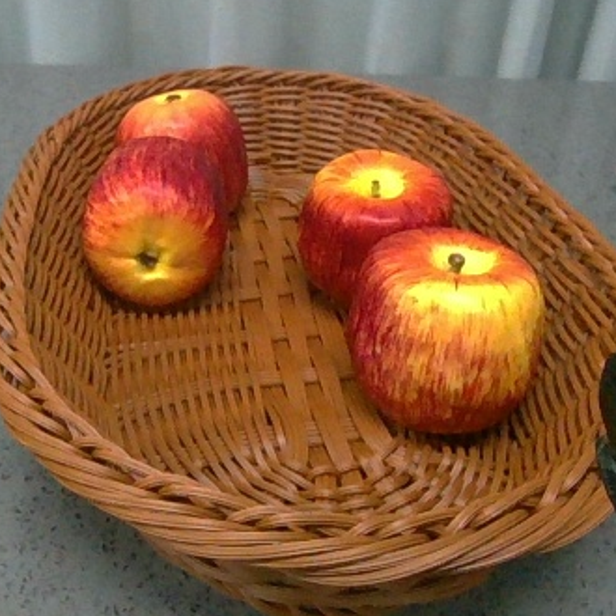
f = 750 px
- my fingertips and the apple basket @ <170, 497>: how far apart?
- about 10.1 cm
